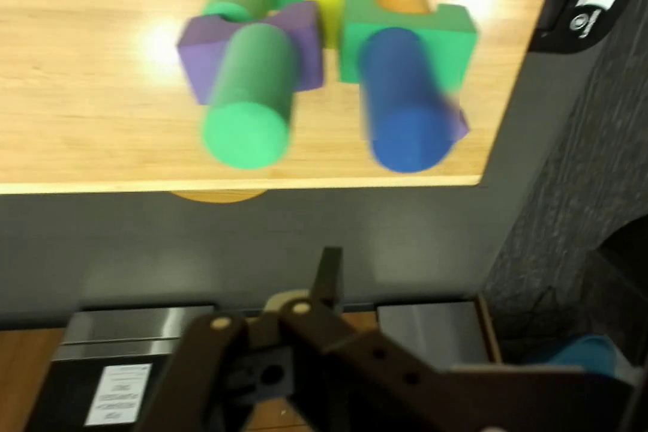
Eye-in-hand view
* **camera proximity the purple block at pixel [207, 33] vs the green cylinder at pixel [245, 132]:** green cylinder
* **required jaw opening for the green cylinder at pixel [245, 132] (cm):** 3.3
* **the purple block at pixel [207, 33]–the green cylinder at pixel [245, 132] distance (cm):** 9.7
